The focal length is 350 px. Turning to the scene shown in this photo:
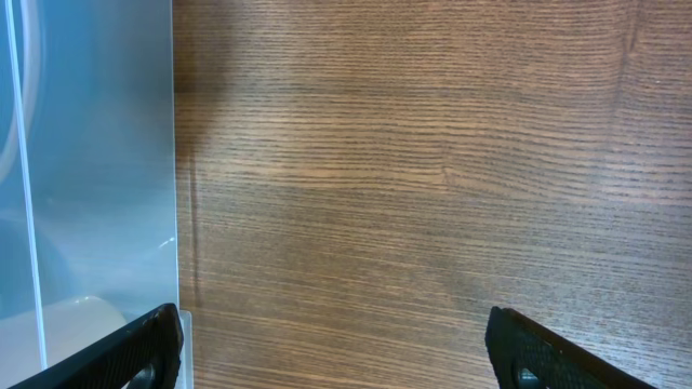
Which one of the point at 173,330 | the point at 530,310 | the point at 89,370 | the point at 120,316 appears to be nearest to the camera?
the point at 89,370

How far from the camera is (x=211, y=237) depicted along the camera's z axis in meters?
0.213

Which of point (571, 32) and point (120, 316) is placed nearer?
point (571, 32)

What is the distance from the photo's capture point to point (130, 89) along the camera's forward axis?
0.205 metres

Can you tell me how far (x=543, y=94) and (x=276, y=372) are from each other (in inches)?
8.65

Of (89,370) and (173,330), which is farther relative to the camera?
(173,330)

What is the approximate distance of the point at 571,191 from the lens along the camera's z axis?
17.4cm

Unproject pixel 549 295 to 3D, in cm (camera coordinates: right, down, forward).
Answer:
(11.0, 5.4, 18.4)

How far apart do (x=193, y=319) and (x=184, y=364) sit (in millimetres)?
33

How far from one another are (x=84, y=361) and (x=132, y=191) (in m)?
0.179

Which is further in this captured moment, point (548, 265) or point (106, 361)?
point (548, 265)

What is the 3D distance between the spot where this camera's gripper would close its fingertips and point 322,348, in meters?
0.132

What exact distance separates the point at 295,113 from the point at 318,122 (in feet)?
0.045

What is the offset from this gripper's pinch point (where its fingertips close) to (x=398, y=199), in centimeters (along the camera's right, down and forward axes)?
(3.0, -3.2, 9.5)

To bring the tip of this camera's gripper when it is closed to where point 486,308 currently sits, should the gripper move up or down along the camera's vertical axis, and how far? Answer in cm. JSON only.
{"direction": "down", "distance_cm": 2.8}

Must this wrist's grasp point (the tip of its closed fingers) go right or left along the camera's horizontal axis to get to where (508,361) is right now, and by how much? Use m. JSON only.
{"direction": "right", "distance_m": 0.040}

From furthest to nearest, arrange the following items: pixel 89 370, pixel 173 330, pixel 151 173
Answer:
1. pixel 151 173
2. pixel 173 330
3. pixel 89 370

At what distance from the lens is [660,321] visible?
0.177 m

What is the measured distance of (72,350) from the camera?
0.815ft

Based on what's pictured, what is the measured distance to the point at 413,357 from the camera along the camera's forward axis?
0.203m

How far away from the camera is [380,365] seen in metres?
0.208

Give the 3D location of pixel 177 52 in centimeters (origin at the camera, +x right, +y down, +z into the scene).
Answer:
(-9.4, -8.0, 19.8)

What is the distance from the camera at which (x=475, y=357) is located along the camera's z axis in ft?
0.646

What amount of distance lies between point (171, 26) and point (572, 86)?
0.213 m

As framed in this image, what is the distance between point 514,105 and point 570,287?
0.327 feet

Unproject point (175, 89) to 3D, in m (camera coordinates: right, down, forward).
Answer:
(-0.097, -0.060, 0.201)

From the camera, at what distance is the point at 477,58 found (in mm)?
172
